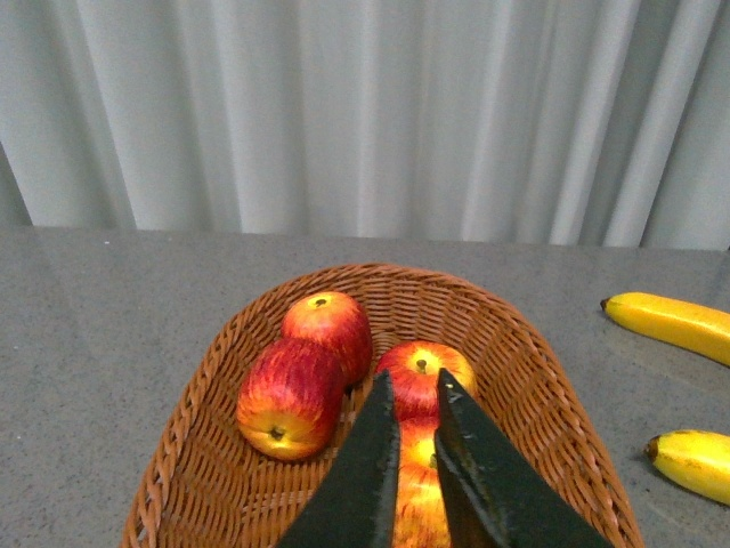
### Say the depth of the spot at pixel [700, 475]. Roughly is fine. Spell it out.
Twenty-eight centimetres.

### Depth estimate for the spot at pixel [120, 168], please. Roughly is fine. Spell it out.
Sixty-three centimetres.

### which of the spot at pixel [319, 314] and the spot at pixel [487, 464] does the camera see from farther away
The spot at pixel [319, 314].

